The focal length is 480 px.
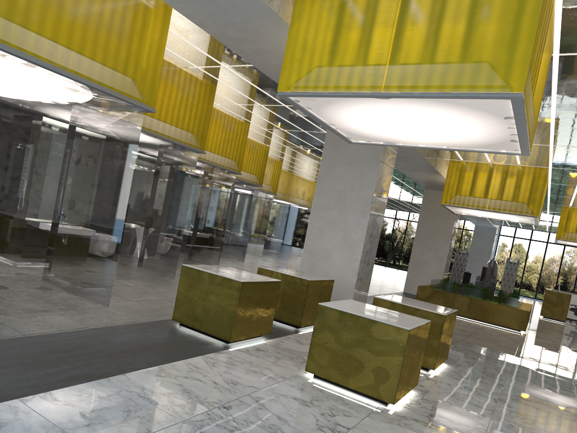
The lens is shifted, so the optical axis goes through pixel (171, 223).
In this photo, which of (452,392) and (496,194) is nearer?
(452,392)

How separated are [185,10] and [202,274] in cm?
445

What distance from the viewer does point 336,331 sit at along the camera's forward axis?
704 centimetres

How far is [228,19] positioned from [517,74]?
4.21 m

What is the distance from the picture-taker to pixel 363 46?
258 inches

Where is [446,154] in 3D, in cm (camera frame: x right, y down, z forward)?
(1012, -256, 1769)

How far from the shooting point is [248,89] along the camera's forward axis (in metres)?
14.0

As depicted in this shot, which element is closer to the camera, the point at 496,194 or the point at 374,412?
the point at 374,412

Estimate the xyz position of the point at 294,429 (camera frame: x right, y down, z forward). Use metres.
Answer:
(1.36, 2.28, 5.35)

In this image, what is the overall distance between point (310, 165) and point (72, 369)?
24.6 m

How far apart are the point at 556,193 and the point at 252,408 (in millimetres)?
23067

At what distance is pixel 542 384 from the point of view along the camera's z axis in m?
9.82

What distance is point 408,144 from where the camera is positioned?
9056mm

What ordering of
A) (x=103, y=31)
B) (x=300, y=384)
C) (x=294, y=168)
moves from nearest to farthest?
(x=300, y=384), (x=103, y=31), (x=294, y=168)

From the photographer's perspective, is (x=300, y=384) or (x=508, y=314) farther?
(x=508, y=314)

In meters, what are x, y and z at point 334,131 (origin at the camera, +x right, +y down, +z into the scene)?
(3.08, -1.74, 9.05)

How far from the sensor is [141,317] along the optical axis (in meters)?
9.03

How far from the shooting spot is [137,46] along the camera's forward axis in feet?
28.2

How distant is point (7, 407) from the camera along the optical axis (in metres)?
4.58

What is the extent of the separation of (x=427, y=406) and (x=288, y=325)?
3929 millimetres

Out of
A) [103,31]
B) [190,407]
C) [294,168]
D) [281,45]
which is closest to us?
[190,407]

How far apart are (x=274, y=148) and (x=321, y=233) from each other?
11507 mm

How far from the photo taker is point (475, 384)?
8783mm
